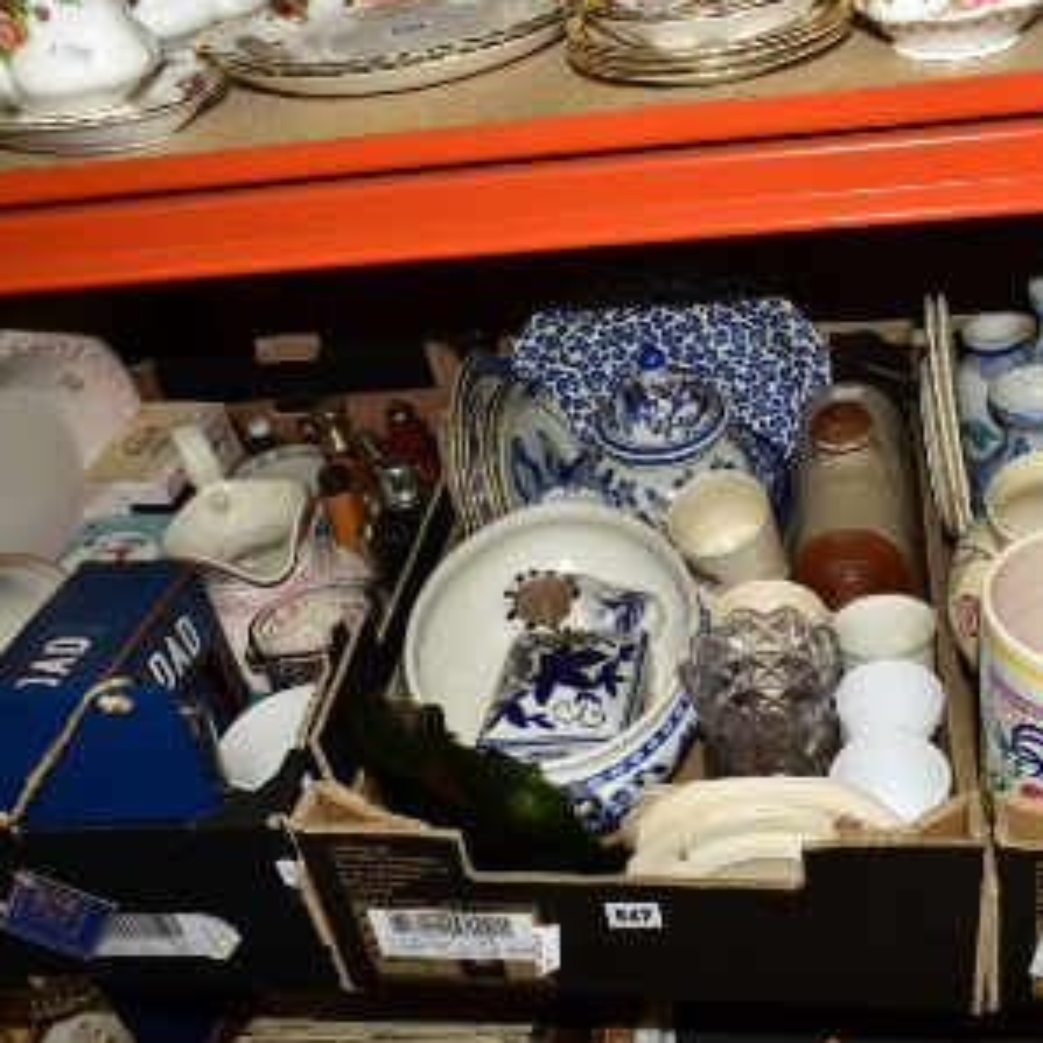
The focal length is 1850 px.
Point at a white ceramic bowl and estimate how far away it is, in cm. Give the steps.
Position in the image: (484, 638)
Opposite edges: (453, 551), (687, 743)
Apparent size = sqrt((687 - 453)**2 + (743 - 551)**2) = 303 px
True size ~ 20.6 cm
Distance = focal length * true size / apparent size = 1850 * 20.6 / 303 = 125.8 cm
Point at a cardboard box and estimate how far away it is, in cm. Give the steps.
Position in the image: (656, 925)
Opposite edges: (306, 869), (985, 911)
Apparent size = sqrt((985 - 306)**2 + (911 - 869)**2) = 680 px
True size ~ 38.8 cm
Distance = focal length * true size / apparent size = 1850 * 38.8 / 680 = 105.6 cm
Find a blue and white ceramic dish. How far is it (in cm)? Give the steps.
Position in the image: (691, 341)
Opposite edges: (516, 348), (827, 365)
Apparent size = sqrt((827 - 516)**2 + (365 - 348)**2) = 311 px
True size ~ 23.8 cm
Distance = focal length * true size / apparent size = 1850 * 23.8 / 311 = 141.6 cm
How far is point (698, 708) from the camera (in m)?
1.16
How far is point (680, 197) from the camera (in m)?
1.00
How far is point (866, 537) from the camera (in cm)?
127.1
